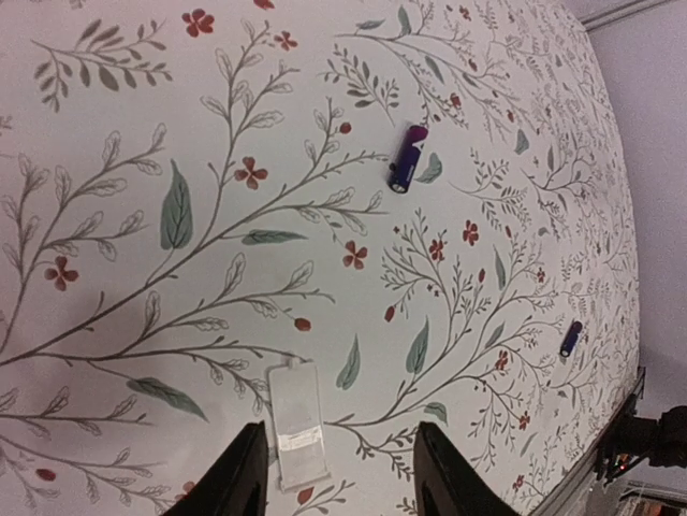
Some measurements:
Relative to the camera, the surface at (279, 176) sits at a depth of 16cm.
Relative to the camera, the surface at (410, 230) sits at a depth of 20cm.
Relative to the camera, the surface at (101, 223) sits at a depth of 12cm.
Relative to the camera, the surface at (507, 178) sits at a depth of 26cm.
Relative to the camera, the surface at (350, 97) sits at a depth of 18cm.
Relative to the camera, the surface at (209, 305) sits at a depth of 14cm.
